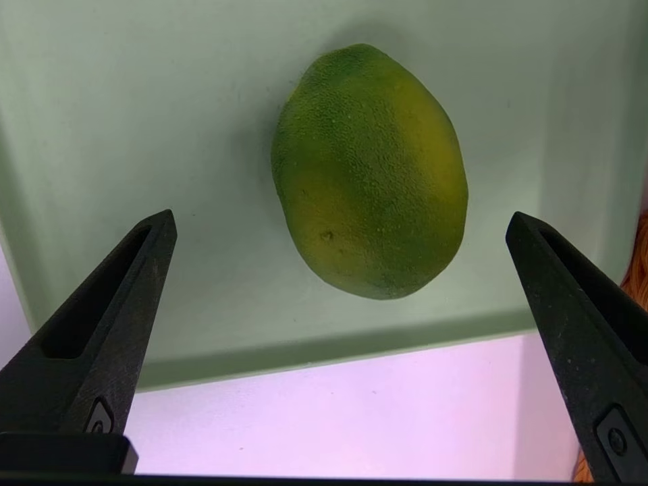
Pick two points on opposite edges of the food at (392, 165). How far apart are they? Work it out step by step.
Physical size: about 5.7 cm
Edge pixels: (280, 200), (458, 146)
Size in the image = sqrt((458 - 280)^2 + (200 - 146)^2) = 186 px
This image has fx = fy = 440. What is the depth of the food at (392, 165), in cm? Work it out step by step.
Depth = focal length * physical size / size in the image = 440 * 5.7 / 186 = 13.5 cm
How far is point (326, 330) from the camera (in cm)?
21.3
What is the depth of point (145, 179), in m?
0.176
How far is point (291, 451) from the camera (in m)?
0.237
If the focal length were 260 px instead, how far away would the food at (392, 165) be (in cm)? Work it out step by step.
Depth = focal length * physical size / size in the image = 260 * 5.7 / 186 = 8.0 cm
